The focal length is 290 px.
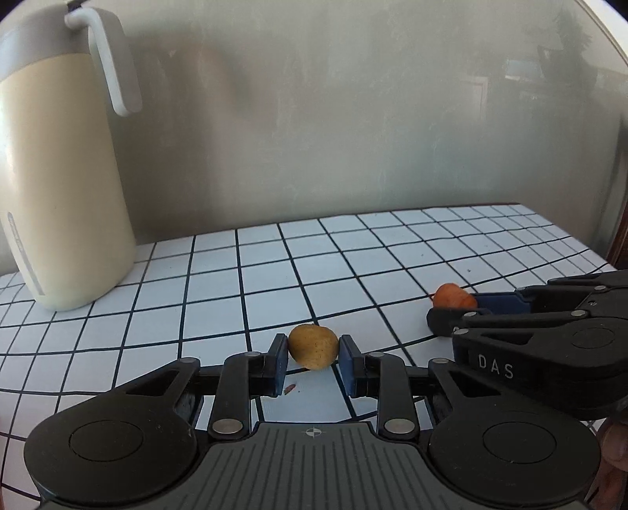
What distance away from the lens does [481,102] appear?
32.7 centimetres

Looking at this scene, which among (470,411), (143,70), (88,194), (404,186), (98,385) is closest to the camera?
(470,411)

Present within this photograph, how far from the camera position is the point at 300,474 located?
0.047 m

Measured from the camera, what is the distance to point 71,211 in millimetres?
165

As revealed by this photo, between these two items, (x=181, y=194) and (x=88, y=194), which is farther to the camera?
(x=181, y=194)

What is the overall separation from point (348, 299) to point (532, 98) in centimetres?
48.8

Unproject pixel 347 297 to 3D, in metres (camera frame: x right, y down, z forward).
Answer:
(0.025, 0.019, 0.216)

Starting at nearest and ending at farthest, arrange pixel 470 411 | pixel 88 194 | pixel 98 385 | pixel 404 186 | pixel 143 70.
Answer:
pixel 470 411 → pixel 98 385 → pixel 88 194 → pixel 143 70 → pixel 404 186

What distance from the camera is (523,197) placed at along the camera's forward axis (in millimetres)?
440

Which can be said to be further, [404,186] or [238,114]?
[404,186]

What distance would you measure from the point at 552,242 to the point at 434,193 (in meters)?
0.187

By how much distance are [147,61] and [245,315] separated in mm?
283

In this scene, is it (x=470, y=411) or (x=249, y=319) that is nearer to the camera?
(x=470, y=411)

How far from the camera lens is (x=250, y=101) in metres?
0.272

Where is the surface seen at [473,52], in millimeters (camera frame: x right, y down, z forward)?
(224, -306, 281)

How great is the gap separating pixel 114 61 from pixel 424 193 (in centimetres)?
39.1

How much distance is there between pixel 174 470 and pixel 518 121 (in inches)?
22.09

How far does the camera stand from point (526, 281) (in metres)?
0.229

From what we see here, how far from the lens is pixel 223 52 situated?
9.20 inches

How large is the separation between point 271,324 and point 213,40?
28.7cm

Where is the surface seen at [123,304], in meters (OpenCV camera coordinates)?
(-0.156, 0.027, 0.204)

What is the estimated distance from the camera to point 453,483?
0.040 m

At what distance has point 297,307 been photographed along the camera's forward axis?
20.7cm
